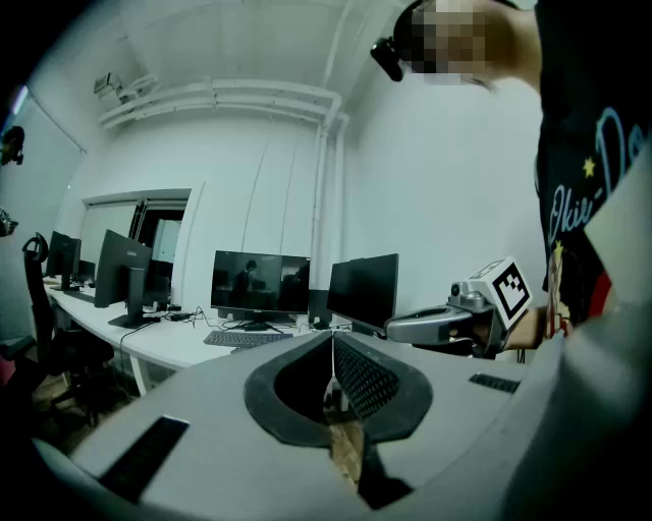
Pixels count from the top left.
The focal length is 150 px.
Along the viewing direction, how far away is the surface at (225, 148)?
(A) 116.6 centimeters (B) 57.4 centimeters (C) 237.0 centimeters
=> (A)
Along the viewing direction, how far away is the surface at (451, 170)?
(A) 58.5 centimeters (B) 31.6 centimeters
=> (A)
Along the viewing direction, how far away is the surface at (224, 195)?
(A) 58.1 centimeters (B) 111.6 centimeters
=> (B)
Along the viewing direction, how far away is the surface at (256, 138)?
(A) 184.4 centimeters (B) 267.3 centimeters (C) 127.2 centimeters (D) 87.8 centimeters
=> (C)
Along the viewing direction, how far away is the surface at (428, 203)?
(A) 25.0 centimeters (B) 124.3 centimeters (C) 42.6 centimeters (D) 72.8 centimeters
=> (D)
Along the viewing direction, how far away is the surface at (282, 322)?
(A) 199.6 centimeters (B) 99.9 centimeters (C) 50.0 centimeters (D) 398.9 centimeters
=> (B)
